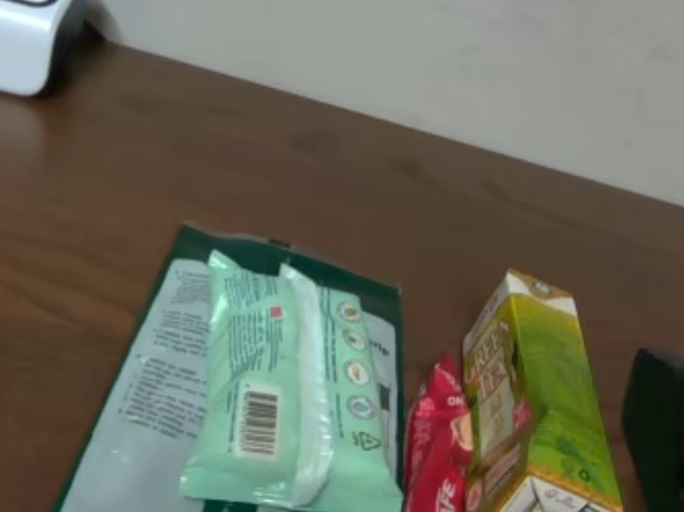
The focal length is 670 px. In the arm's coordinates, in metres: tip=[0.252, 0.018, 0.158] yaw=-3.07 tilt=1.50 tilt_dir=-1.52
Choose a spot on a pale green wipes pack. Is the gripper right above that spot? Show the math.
Pale green wipes pack: at (289, 443)
Where the gripper would land: below the image
Error right in the image ≈ 0.037 m
Error up in the image ≈ 0.107 m
Image right, in the arm's axes = (cos(yaw), sin(yaw)) = (cos(-3.07), sin(-3.07)) = (-0.997, -0.072)
Image up, in the arm's axes = (-sin(yaw), cos(yaw)) = (0.072, -0.997)
Move = error right × image right + error up × image up = 0.037 × (-0.997, -0.072) + 0.107 × (0.072, -0.997) = (-0.029, -0.109) m
Target = tip + move = (0.252, 0.018) + (-0.029, -0.109) = (0.223, -0.091) m
Length of the move = √((-0.029)² + (-0.109)²) = 0.113 m
Lined up (within 0.02 m)? 0.113 ≥ 0.02, so no
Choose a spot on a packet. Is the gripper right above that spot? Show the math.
Packet: at (439, 441)
Where the gripper would land: below the image
Error right in the image ≈ 0.111 m
Error up in the image ≈ 0.137 m
Image right, in the arm's axes = (cos(yaw), sin(yaw)) = (cos(-3.07), sin(-3.07)) = (-0.997, -0.072)
Image up, in the arm's axes = (-sin(yaw), cos(yaw)) = (0.072, -0.997)
Move = error right × image right + error up × image up = 0.111 × (-0.997, -0.072) + 0.137 × (0.072, -0.997) = (-0.101, -0.145) m
Target = tip + move = (0.252, 0.018) + (-0.101, -0.145) = (0.151, -0.127) m
Length of the move = √((-0.101)² + (-0.145)²) = 0.177 m
Lined up (within 0.02 m)? 0.177 ≥ 0.02, so no
